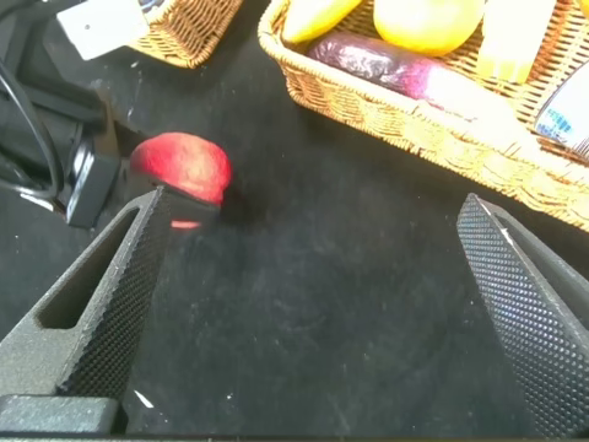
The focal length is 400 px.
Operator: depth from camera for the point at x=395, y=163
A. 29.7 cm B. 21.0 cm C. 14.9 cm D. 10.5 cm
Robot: A. 29.7 cm
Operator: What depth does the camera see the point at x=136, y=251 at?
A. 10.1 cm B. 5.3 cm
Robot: A. 10.1 cm
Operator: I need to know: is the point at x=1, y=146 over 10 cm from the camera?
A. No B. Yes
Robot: B. Yes
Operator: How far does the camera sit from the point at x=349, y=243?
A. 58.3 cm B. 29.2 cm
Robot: B. 29.2 cm
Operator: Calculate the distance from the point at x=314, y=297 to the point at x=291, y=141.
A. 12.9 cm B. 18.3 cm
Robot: A. 12.9 cm
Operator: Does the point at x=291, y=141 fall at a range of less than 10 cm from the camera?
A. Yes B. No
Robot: B. No
